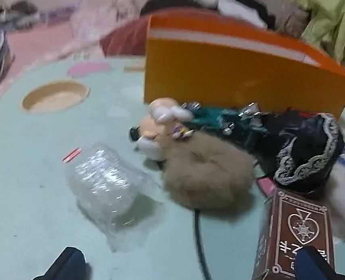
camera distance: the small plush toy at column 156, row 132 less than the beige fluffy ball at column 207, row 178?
no
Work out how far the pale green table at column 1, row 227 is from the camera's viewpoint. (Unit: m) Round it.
0.12 m
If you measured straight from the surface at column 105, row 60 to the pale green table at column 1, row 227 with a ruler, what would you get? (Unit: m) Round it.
0.28 m
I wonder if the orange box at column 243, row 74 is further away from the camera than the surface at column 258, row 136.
yes
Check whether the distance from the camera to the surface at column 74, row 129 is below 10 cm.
no
